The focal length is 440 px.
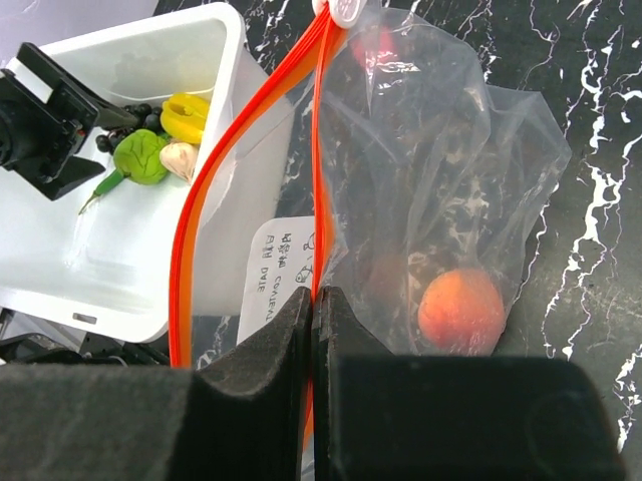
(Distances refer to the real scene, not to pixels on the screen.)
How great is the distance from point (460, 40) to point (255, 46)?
28.1cm

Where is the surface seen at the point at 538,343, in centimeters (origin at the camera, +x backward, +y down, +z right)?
(-34.3, 8.3, 17.6)

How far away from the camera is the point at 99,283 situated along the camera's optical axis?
61.2cm

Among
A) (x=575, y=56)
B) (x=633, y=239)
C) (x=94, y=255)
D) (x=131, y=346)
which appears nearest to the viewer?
(x=633, y=239)

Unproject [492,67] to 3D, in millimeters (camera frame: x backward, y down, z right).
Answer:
(-417, -169, 167)

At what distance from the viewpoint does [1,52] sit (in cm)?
62.0

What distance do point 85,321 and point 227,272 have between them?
0.428ft

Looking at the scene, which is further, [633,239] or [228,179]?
[228,179]

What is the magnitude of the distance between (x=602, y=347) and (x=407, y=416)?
1.189 feet

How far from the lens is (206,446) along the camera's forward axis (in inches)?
1.80

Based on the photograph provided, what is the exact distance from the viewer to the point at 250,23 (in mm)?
603

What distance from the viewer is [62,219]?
662 mm

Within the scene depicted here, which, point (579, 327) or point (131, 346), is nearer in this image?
point (579, 327)

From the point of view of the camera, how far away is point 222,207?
405 mm

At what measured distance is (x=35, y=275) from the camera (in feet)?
1.973

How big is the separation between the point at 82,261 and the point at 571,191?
63.8cm

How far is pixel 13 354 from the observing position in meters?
0.442

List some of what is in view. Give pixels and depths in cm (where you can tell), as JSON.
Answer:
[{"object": "zip-top bag", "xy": [454, 150]}, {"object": "zipper", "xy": [214, 160]}, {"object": "orange ball", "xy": [459, 308], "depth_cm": 36.4}]
